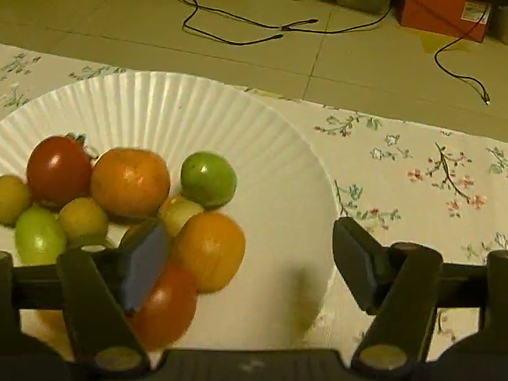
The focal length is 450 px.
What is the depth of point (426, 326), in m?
0.063
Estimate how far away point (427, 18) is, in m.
1.040
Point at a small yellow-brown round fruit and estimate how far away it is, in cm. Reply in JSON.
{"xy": [6, 196], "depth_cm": 20.3}
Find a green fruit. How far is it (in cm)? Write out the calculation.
Pixel: (208, 180)
Edges: (182, 166), (234, 193)
Apparent span = sqrt((234 - 182)^2 + (193 - 166)^2) = 59 px
Actual span ≈ 3.1 cm
Depth = focal length * actual span / apparent span = 450 * 3.1 / 59 = 23.6 cm
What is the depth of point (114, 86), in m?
0.276
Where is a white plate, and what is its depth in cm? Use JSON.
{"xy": [285, 204], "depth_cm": 22.9}
